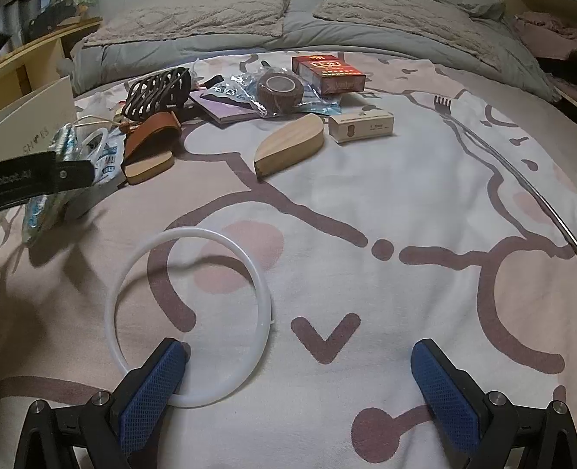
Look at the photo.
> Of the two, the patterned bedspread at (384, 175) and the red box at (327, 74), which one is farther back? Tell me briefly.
The red box is more distant.
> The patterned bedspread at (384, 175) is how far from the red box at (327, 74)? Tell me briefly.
Estimated: 151 mm.
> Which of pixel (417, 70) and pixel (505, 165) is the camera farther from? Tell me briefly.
The more distant is pixel (417, 70).
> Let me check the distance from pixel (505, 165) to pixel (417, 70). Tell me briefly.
Roughly 340 mm in a straight line.
